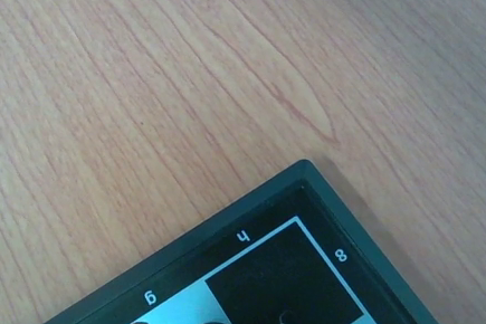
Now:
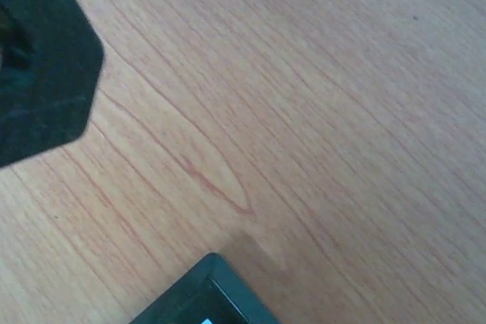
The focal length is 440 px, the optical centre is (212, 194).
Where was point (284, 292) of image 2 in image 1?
[361, 215]
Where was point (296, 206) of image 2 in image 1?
[379, 140]
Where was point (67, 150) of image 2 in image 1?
[161, 65]
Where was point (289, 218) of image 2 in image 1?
[372, 150]
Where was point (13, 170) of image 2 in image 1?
[105, 77]
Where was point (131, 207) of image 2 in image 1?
[218, 123]
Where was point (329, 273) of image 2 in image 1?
[406, 203]
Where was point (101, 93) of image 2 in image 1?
[199, 21]
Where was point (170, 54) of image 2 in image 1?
out of view
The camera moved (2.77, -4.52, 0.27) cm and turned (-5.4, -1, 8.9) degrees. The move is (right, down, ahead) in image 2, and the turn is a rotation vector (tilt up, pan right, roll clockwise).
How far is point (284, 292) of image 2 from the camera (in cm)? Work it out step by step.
Same point in image 1: (361, 215)
Lens distortion: small
With the camera's turn undone = (361, 215) rotated by (5.4, 1, -8.9) degrees = (368, 150)
Shift in y = 150 - 292 = -142 px
Pixels from centre = 150 - 194 = -44 px
Depth = (focal length · move down - pixels from centre · move ahead) / shift = (440 · (-4.52) - (-44) · 0.27) / (-142) = (-1988.8 - (-11.88)) / (-142) = -1976.92 / (-142) = 13.9 cm
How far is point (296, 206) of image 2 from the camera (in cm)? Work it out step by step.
Same point in image 1: (379, 140)
Lens distortion: small
With the camera's turn undone = (379, 140) rotated by (5.4, 1, -8.9) degrees = (377, 70)
Shift in y = 70 - 206 = -136 px
Pixels from centre = 70 - 194 = -124 px
Depth = (focal length · move down - pixels from centre · move ahead) / shift = (440 · (-4.52) - (-124) · 0.27) / (-136) = (-1988.8 - (-33.48)) / (-136) = -1955.32 / (-136) = 14.4 cm
